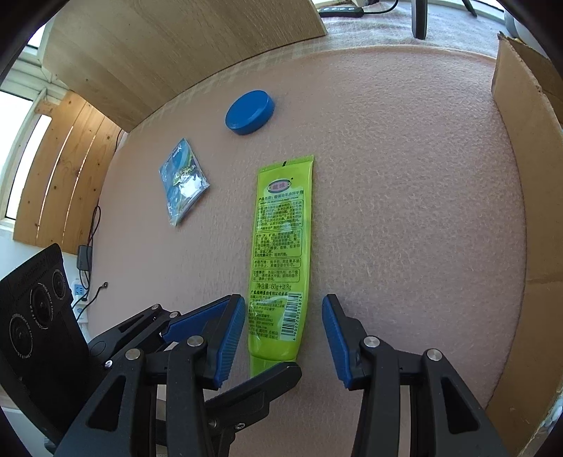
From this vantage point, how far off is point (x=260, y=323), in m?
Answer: 0.126m
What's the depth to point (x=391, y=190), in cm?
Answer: 11.6cm
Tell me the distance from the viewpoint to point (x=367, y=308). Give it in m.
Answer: 0.112m
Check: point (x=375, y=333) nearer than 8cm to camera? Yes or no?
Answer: no
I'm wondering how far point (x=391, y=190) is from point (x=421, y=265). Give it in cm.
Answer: 4.8cm
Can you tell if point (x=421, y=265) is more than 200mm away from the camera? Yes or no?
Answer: no
